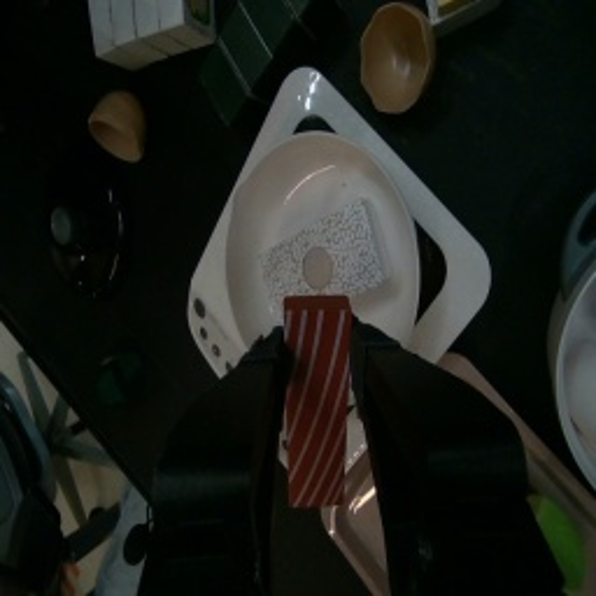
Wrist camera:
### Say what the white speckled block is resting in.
A round white pan

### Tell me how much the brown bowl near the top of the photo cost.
The photo doesn't show what the bowl cost, so I can't tell.

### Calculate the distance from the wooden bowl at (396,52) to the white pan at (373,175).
66 millimetres.

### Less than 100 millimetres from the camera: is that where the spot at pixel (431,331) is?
Nope.

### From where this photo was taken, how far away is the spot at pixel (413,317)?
184 millimetres.

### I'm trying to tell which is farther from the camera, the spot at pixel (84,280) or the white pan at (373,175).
The spot at pixel (84,280).

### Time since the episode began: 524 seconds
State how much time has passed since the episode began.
524 seconds

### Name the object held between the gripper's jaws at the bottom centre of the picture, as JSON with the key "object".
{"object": "red block with pale diagonal stripes"}

